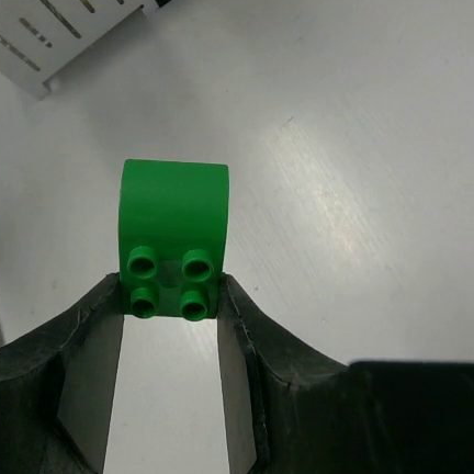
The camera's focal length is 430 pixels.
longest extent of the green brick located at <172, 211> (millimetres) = 50
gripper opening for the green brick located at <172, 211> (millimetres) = 32
